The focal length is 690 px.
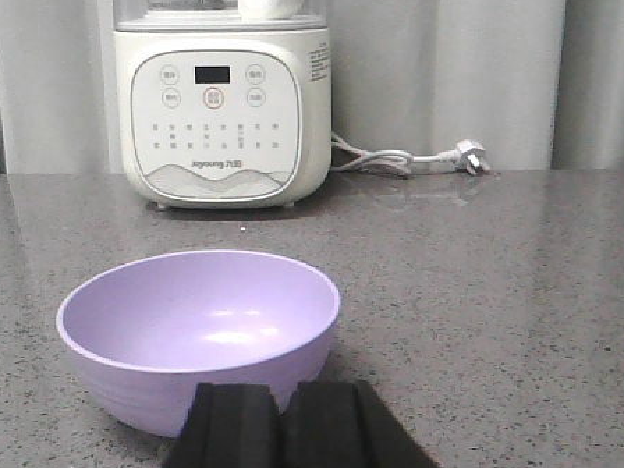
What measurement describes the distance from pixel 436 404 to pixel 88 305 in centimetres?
18.3

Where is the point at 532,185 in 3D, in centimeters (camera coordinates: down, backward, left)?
(-5.0, -74.3, -23.2)

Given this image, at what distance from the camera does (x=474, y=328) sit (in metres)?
0.432

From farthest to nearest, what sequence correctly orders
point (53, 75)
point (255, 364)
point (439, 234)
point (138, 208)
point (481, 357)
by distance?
point (53, 75) → point (138, 208) → point (439, 234) → point (481, 357) → point (255, 364)

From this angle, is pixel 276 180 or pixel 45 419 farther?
pixel 276 180

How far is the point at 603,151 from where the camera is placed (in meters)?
0.814

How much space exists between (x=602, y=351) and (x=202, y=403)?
1.160 feet

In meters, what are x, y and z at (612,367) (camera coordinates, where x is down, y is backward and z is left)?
(0.074, -0.388, -0.165)

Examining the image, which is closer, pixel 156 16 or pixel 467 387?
pixel 467 387

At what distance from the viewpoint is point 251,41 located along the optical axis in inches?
23.23

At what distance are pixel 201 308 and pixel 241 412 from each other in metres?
0.290

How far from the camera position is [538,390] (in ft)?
1.198

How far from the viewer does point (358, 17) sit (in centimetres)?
76.5

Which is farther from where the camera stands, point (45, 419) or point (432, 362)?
point (432, 362)

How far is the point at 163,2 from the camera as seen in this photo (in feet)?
2.253

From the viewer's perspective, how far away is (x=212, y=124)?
60.2 cm

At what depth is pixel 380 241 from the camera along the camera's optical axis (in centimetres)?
58.3

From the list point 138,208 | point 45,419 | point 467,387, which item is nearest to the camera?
point 45,419

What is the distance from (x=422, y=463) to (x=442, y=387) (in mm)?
288

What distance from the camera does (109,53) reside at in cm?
76.7

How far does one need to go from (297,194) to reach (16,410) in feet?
1.150

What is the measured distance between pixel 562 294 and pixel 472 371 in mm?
130

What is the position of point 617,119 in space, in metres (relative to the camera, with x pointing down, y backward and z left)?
(-0.129, -0.801, -0.343)
